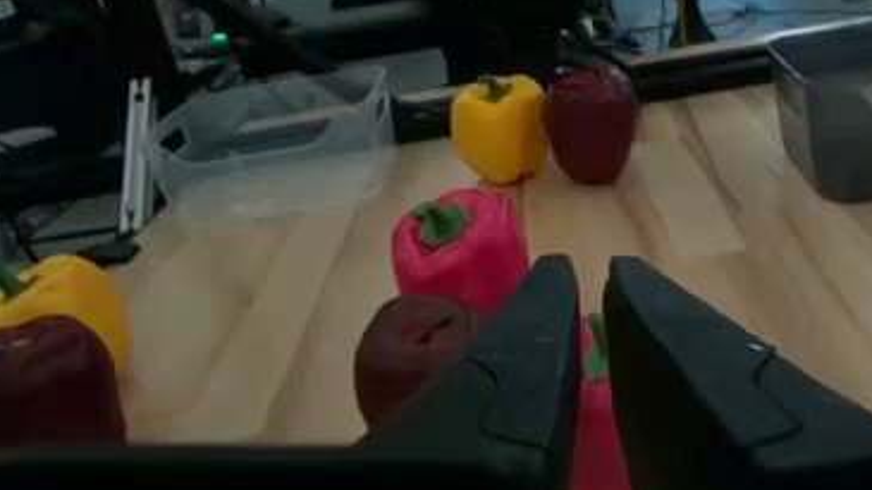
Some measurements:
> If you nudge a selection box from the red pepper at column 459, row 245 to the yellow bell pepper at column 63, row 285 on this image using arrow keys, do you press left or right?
left
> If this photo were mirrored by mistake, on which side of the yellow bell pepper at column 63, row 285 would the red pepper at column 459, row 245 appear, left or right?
left
